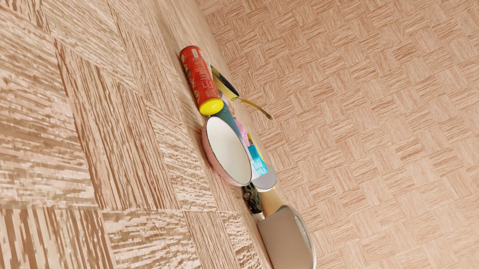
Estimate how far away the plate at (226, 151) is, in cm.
85.8
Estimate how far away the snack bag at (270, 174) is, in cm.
141.4
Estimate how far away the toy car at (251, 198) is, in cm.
106.5
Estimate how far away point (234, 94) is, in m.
1.31
